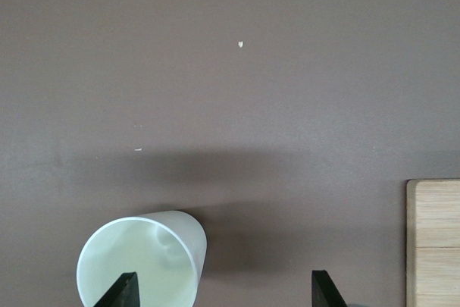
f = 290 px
Fingertips: closer than 5 cm to the cup @ (162, 245)? Reply YES or NO.
NO.
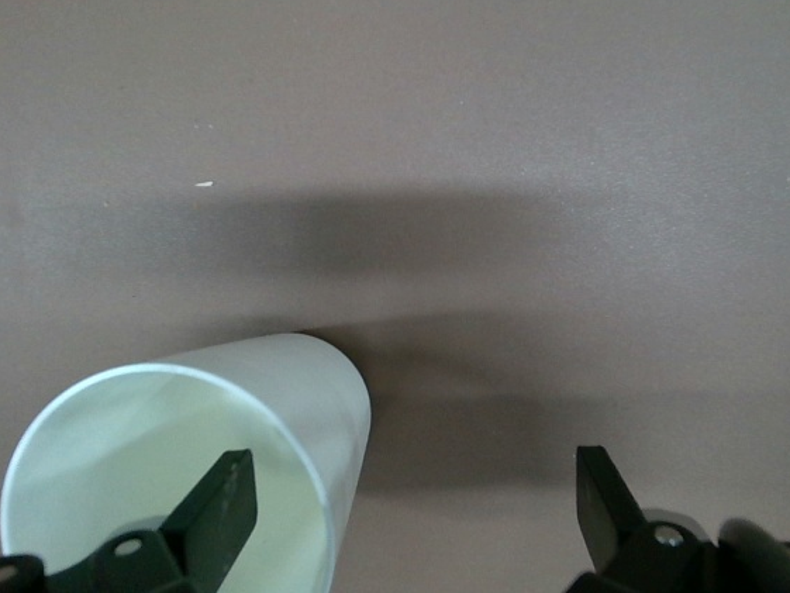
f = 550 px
Fingertips: closer than 10 cm to the cup @ (120, 445)? Reply YES or NO.
YES.
